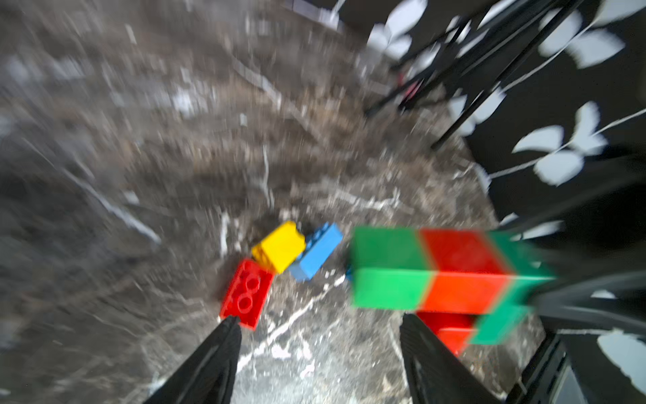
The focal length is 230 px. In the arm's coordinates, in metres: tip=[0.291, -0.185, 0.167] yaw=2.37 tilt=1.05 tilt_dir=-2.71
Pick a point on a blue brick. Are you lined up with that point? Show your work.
Blue brick: pixel (326, 237)
Spot straight below the gripper: (231, 322)
Error right in the picture ≈ 0.082 m
Error up in the picture ≈ 0.078 m
Picture right, in the arm's axes = (cos(yaw), sin(yaw)) = (cos(2.37), sin(2.37)) = (-0.717, 0.697)
Picture up, in the arm's axes = (-sin(yaw), cos(yaw)) = (-0.697, -0.717)
Move = error right × picture right + error up × picture up = 0.082 × (-0.717, 0.697) + 0.078 × (-0.697, -0.717) = (-0.113, 0.001) m
Goal = tip + move = (0.291, -0.185) + (-0.113, 0.001) = (0.178, -0.184) m
Length of the move = √((-0.113)² + 0.001²) = 0.113 m
Lined up (within 0.02 m)? 0.113 ≥ 0.02, so no
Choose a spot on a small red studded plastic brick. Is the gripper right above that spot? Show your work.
Small red studded plastic brick: pixel (247, 292)
Spot straight below the gripper: (231, 322)
Error right in the picture ≈ 0.006 m
Error up in the picture ≈ 0.023 m
Picture right, in the arm's axes = (cos(yaw), sin(yaw)) = (cos(2.37), sin(2.37)) = (-0.717, 0.697)
Picture up, in the arm's axes = (-sin(yaw), cos(yaw)) = (-0.697, -0.717)
Move = error right × picture right + error up × picture up = 0.006 × (-0.717, 0.697) + 0.023 × (-0.697, -0.717) = (-0.020, -0.012) m
Goal = tip + move = (0.291, -0.185) + (-0.020, -0.012) = (0.271, -0.197) m
Length of the move = √((-0.020)² + (-0.012)²) = 0.023 m
Lined up (within 0.02 m)? 0.023 ≥ 0.02, so no
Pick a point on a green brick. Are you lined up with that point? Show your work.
Green brick: pixel (393, 274)
Spot straight below the gripper: (231, 322)
Error right in the picture ≈ 0.037 m
Error up in the picture ≈ 0.021 m
Picture right, in the arm's axes = (cos(yaw), sin(yaw)) = (cos(2.37), sin(2.37)) = (-0.717, 0.697)
Picture up, in the arm's axes = (-sin(yaw), cos(yaw)) = (-0.697, -0.717)
Move = error right × picture right + error up × picture up = 0.037 × (-0.717, 0.697) + 0.021 × (-0.697, -0.717) = (-0.041, 0.011) m
Goal = tip + move = (0.291, -0.185) + (-0.041, 0.011) = (0.250, -0.174) m
Length of the move = √((-0.041)² + 0.011²) = 0.042 m
Lined up (within 0.02 m)? 0.042 ≥ 0.02, so no
